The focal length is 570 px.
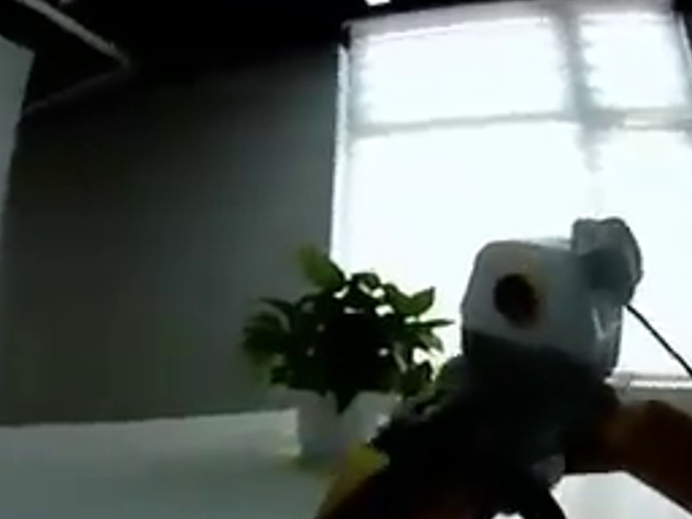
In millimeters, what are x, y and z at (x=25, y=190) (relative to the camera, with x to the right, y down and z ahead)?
(-2226, -522, 3551)

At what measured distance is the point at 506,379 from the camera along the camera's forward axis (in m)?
0.27

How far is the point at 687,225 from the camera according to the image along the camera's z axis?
2.09m

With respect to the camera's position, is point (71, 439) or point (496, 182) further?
point (496, 182)

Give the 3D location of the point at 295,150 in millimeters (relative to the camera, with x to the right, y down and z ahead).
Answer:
(-241, -545, 2805)

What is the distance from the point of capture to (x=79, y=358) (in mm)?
3071

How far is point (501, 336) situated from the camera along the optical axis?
26.7cm

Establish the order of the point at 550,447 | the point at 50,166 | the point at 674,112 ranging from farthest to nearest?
the point at 50,166 → the point at 674,112 → the point at 550,447

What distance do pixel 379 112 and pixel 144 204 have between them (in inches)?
55.83

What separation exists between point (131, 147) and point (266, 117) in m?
0.94

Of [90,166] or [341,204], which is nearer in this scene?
[341,204]

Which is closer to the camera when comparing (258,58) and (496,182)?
(496,182)

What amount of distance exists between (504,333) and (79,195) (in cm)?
354.7

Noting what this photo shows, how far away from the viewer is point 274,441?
3.805 feet

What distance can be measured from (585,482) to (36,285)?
3484 mm

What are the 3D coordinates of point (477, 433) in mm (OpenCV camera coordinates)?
(58, 74, 237)

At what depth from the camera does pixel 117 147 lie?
3.28 metres

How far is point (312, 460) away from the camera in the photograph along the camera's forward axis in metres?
0.95

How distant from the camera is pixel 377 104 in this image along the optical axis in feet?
8.95

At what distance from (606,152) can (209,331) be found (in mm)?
2062

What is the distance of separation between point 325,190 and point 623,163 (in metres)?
1.38

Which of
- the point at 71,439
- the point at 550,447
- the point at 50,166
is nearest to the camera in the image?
the point at 550,447

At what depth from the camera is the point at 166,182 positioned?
3074mm
